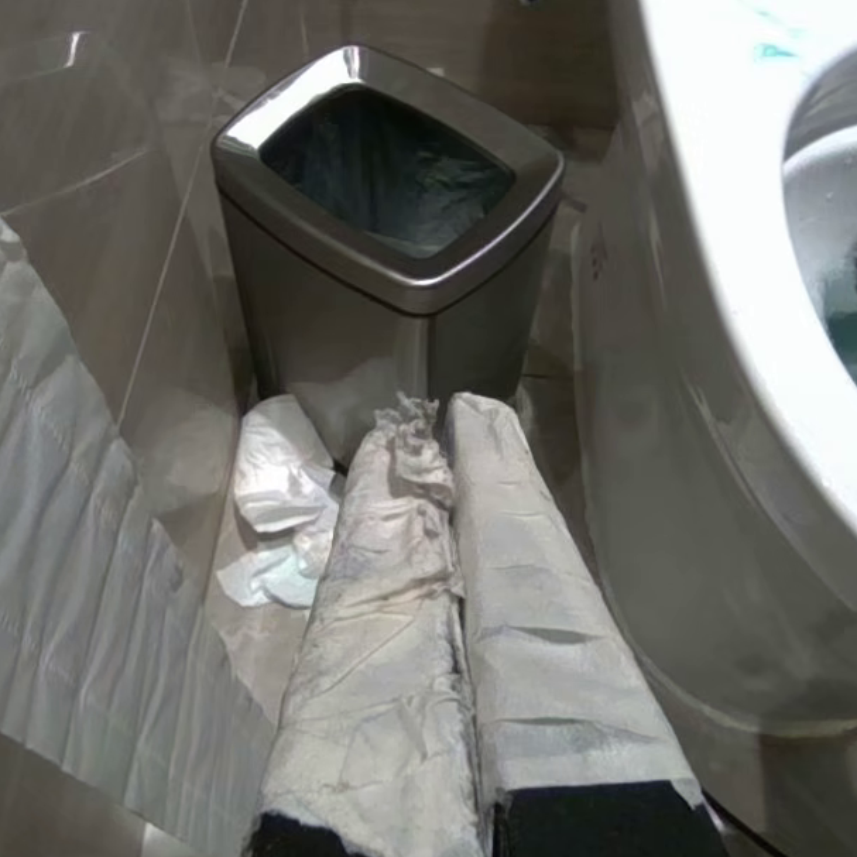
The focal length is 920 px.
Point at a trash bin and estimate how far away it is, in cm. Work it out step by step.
Pixel: (387, 187)
Endpoints: (363, 47), (436, 397)
Size in pixels = √((436 - 363)² + (397 - 47)²) = 358 px
True size ≈ 28.6 cm
Depth = focal length × true size / size in pixels = 920 × 28.6 / 358 = 73.5 cm
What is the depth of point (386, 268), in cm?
61.0
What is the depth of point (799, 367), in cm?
40.7
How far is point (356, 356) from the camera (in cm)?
71.6
